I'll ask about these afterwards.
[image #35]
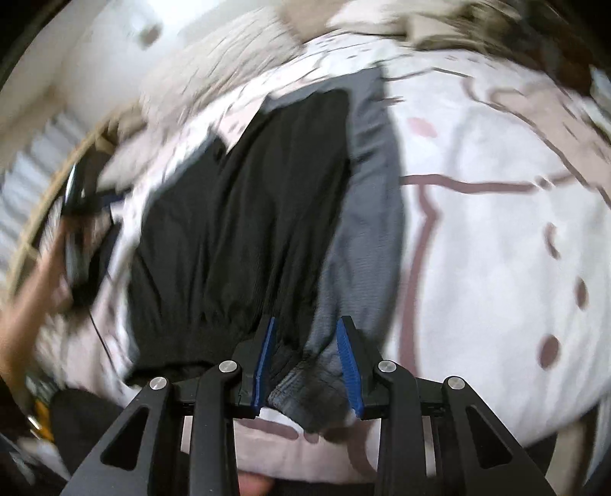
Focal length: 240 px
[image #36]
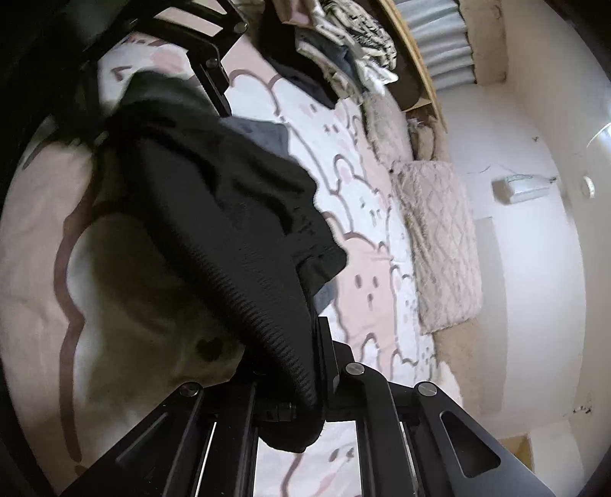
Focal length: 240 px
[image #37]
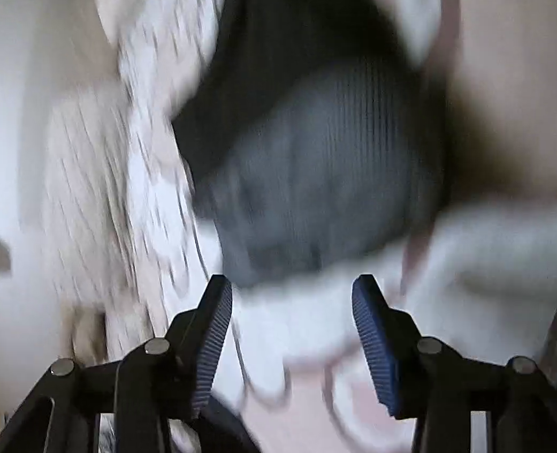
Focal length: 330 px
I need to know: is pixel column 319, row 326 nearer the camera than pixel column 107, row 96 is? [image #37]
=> yep
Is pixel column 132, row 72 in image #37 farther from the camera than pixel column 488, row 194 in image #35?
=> yep
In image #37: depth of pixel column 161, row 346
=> 0.082 metres
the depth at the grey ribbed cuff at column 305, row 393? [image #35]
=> 0.125 metres
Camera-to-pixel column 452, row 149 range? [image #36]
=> 1.084 metres
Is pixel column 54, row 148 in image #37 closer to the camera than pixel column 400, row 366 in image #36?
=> nope
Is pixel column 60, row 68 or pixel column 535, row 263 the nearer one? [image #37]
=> pixel column 535, row 263
